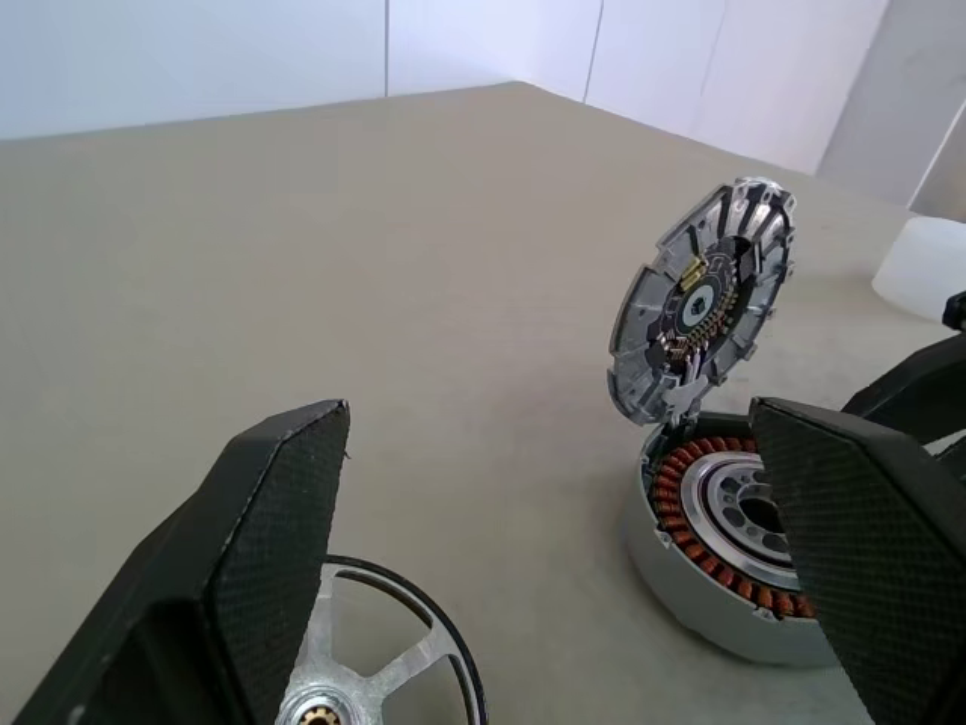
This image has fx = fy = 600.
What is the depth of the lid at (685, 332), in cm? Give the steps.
True size: about 8.0 cm
Opposite edges: (640, 424), (762, 178)
Size in the image = sqrt((762 - 640)^2 + (424 - 178)^2) = 275 px
Distance = focal length * true size / size in the image = 600 * 8.0 / 275 = 17.5 cm
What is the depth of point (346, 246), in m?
0.344
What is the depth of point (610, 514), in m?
0.205
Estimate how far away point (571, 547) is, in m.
0.193
